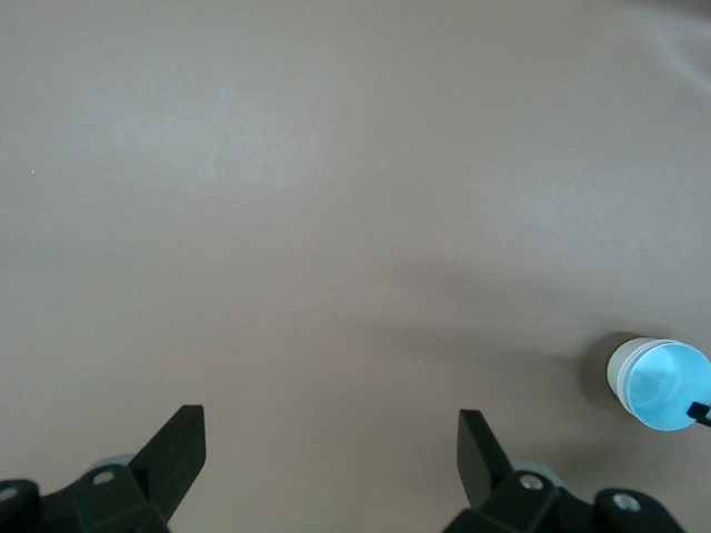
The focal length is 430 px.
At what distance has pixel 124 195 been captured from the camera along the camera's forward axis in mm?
571

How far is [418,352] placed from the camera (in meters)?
0.62

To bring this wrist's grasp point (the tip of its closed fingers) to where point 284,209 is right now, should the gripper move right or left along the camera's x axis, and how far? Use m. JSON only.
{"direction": "left", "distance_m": 0.089}

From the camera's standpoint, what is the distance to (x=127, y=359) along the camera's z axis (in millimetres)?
606

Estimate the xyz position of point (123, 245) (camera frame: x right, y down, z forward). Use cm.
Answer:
(-31.9, -3.4, 58.2)

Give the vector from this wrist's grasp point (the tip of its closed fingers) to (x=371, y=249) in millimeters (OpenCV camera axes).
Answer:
(28, -92, 428)

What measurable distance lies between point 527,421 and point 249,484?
423 mm

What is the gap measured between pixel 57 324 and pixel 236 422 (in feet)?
0.93

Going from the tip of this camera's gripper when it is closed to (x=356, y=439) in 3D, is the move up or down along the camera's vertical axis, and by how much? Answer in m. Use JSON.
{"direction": "down", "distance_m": 0.184}

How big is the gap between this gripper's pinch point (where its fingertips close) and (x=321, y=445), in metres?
0.51

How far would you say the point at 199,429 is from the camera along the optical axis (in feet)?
0.48

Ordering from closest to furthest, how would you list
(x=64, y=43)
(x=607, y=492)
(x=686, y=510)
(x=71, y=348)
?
1. (x=607, y=492)
2. (x=64, y=43)
3. (x=71, y=348)
4. (x=686, y=510)

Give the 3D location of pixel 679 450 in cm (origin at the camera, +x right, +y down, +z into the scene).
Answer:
(48.8, 27.3, 65.1)

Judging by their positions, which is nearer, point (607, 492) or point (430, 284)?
point (607, 492)

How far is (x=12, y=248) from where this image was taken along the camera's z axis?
577 mm

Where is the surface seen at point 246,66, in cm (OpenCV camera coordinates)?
(-14.5, -26.4, 55.1)

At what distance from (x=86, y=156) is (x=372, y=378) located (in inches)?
19.28

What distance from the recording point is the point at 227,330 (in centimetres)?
60.3

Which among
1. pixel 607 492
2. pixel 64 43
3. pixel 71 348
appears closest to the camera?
pixel 607 492

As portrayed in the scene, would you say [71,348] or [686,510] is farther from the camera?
[686,510]

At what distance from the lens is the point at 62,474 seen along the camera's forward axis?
62.9cm

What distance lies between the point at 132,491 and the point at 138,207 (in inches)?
21.68

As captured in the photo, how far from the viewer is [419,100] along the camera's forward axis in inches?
22.22

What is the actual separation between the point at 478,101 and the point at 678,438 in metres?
0.58

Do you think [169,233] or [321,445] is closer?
[169,233]

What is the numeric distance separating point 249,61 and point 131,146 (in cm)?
19.0

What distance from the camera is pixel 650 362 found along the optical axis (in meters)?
0.60
